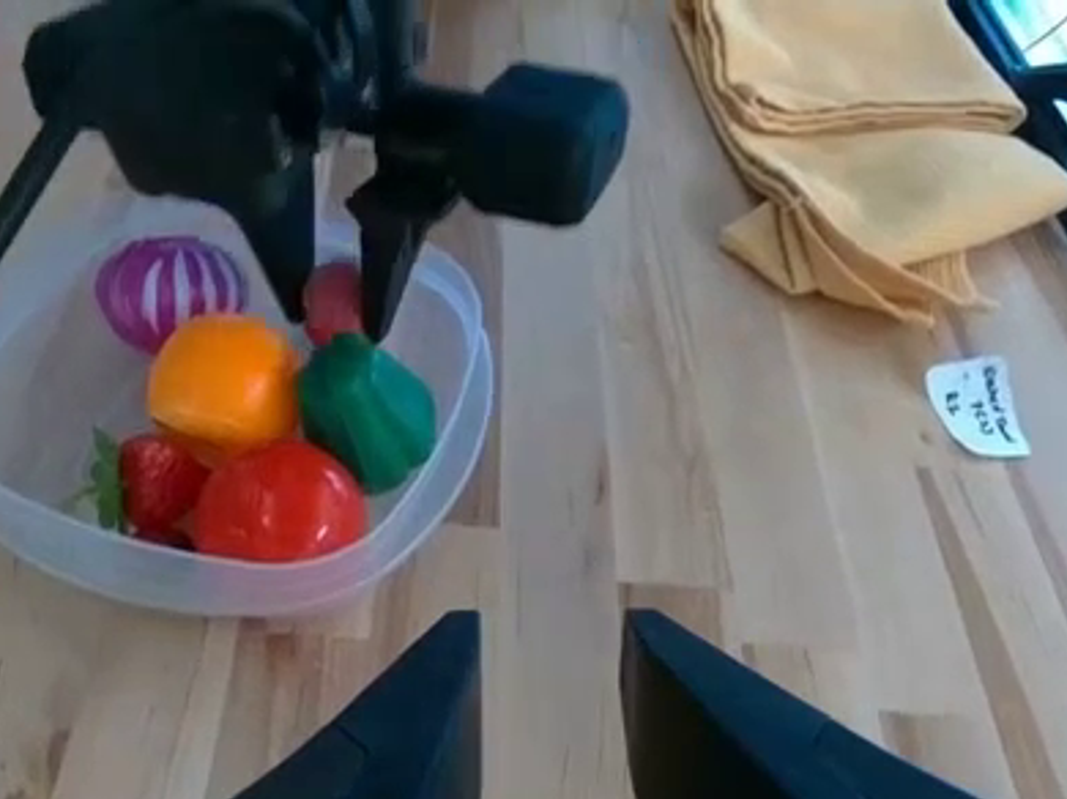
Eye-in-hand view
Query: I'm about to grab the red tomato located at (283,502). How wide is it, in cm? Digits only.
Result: 3.7
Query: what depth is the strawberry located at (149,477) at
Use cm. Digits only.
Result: 29.3
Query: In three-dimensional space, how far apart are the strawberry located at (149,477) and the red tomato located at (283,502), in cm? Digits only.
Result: 5.1
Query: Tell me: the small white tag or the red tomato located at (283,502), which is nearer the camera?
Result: red tomato
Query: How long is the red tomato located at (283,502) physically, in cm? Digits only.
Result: 5.4
